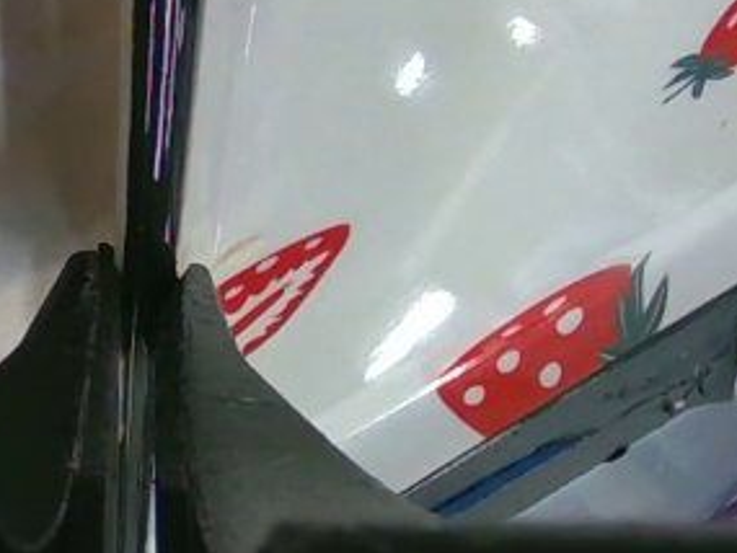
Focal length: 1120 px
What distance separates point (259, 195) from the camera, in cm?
16.2cm
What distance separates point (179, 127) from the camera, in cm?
12.3cm
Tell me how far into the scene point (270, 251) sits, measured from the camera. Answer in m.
0.178m
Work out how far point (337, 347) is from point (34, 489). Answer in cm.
15.3cm
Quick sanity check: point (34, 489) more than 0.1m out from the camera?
Nope
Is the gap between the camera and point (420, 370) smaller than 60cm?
Yep
